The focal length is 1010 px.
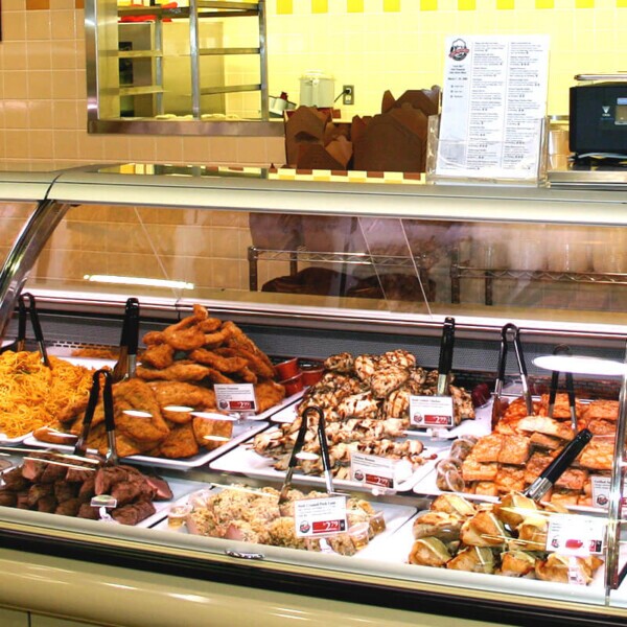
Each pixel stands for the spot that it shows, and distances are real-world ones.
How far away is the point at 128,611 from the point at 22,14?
491 centimetres

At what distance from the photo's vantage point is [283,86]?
289 inches

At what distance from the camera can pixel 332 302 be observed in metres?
2.88

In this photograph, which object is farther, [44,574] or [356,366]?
[356,366]

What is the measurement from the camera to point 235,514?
2.23 metres

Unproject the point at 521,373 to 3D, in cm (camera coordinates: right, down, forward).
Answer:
(54, 16, 260)

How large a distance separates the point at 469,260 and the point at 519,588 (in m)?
0.92

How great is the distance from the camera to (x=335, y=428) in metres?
2.51

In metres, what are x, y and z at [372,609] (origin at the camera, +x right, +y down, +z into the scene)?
(0.12, 0.58, 1.97)

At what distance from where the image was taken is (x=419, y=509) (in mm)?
2250

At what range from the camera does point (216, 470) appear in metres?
2.42

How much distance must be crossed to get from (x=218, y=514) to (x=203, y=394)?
1.53 ft

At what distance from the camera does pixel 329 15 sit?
706 cm

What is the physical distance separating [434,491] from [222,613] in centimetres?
56

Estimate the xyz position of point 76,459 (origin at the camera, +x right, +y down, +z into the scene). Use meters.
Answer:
(-0.57, 0.35, 2.42)

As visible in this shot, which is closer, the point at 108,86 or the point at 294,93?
the point at 108,86

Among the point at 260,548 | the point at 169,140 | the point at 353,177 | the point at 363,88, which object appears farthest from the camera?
the point at 363,88

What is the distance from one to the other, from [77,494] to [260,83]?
5.11 m

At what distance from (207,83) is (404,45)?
150cm

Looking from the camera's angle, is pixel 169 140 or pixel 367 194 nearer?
pixel 367 194

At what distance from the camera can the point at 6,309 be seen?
249 cm

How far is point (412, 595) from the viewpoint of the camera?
196cm

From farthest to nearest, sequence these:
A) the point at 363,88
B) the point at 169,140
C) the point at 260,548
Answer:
1. the point at 363,88
2. the point at 169,140
3. the point at 260,548
